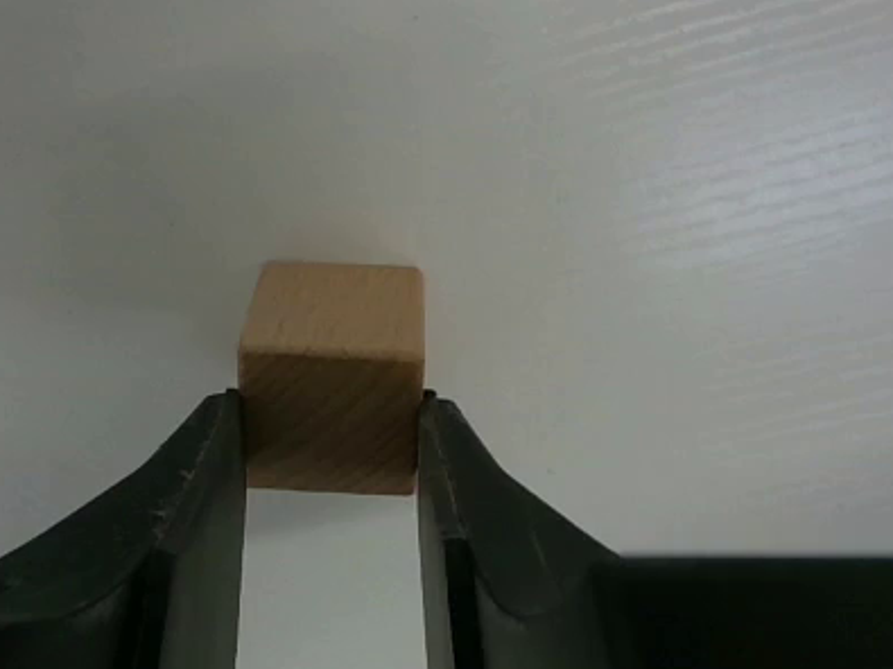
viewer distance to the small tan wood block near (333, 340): 14.0 centimetres.
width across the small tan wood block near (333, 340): 2.9 centimetres.
